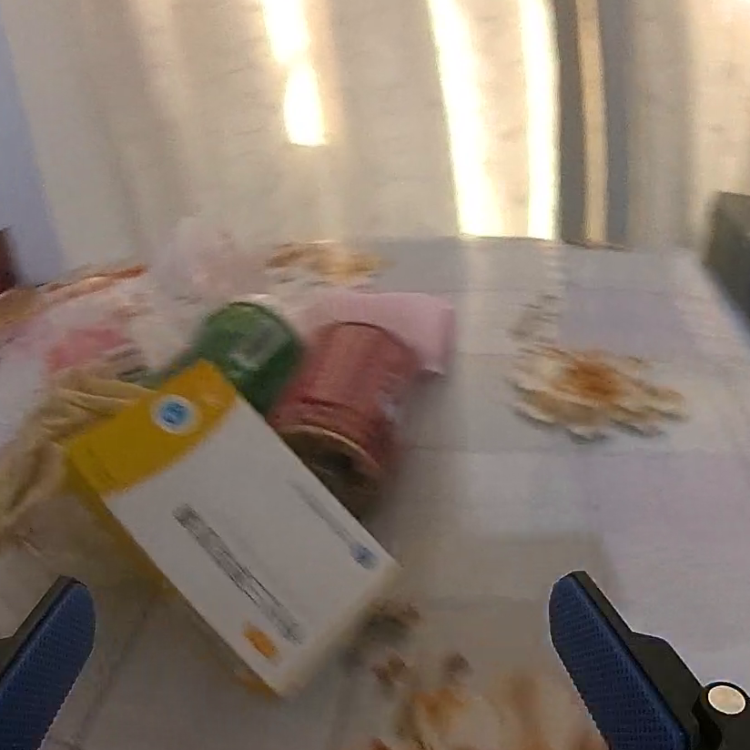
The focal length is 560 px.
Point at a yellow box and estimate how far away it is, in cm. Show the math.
Pixel: (232, 532)
Endpoints: (127, 406), (345, 640)
Span in the image = √((345 − 127)² + (640 − 406)²) = 320 px
True span ≈ 11.0 cm
Depth = focal length × true span ÷ span in the image = 560 × 11.0 ÷ 320 = 19.2 cm
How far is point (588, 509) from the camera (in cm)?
24.1
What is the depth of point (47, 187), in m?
1.03
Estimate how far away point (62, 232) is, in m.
1.10
